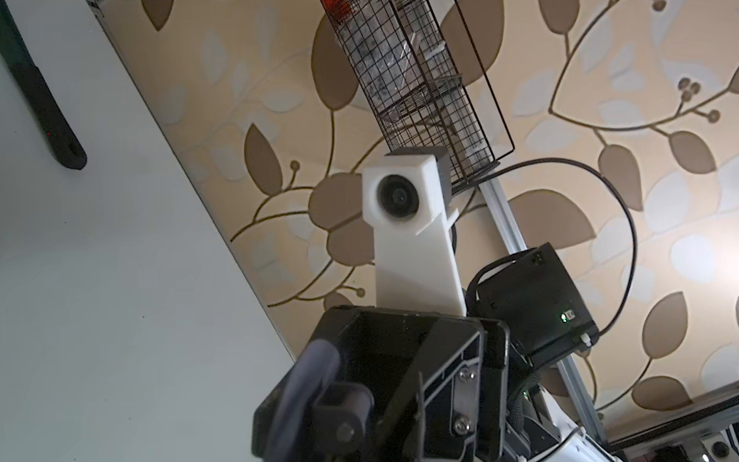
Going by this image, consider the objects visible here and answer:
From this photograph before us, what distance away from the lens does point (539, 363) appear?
0.24 m

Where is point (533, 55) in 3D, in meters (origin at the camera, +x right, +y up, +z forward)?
(0.247, 0.243, 0.582)

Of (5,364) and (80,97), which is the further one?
(80,97)

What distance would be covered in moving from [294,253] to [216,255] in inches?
5.75

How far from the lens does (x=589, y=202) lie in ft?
1.95

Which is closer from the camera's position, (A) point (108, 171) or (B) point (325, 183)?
(A) point (108, 171)

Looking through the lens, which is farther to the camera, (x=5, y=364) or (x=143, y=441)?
(x=143, y=441)

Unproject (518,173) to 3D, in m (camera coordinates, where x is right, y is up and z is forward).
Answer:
(0.240, 0.085, 0.612)

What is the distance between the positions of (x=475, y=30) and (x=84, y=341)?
0.60 meters

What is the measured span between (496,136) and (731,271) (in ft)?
1.41

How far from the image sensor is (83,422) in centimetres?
37.1

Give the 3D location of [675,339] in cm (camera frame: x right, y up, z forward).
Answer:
(51.7, -17.0, 59.5)

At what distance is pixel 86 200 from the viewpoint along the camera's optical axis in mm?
479

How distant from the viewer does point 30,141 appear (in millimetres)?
457

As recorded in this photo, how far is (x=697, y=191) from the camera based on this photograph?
21.83 inches

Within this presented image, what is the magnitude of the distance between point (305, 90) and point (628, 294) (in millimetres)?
617

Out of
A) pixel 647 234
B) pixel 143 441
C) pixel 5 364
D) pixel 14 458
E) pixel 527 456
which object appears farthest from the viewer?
pixel 647 234

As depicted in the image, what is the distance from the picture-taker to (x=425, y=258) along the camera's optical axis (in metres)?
0.20

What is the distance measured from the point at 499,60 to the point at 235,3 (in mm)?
419

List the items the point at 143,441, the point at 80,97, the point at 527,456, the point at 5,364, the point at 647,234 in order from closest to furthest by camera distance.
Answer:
the point at 527,456, the point at 5,364, the point at 143,441, the point at 80,97, the point at 647,234

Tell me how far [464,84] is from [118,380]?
54.9 cm

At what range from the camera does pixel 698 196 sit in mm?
555

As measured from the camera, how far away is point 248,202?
0.73 m
